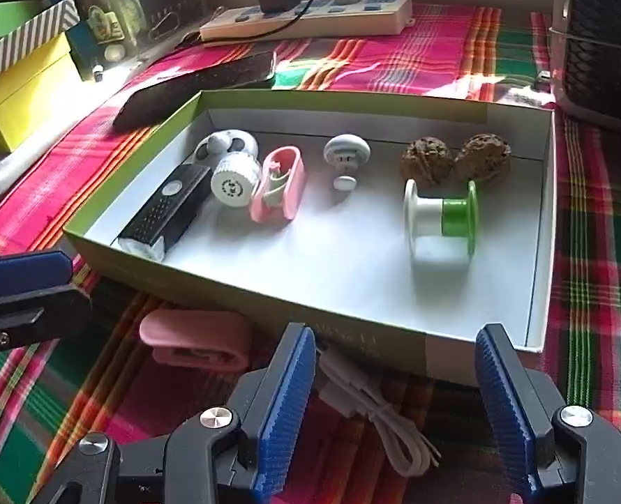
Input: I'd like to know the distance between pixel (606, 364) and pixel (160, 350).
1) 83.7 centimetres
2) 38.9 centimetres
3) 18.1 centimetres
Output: 3
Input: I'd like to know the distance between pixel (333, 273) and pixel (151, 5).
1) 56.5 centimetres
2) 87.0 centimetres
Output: 1
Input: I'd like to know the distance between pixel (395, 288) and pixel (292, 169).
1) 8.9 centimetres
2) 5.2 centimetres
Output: 1
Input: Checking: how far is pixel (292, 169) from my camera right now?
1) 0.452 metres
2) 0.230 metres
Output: 2
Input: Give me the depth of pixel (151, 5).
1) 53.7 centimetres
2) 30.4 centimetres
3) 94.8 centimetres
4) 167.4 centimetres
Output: 1
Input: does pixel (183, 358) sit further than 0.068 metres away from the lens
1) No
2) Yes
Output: 2
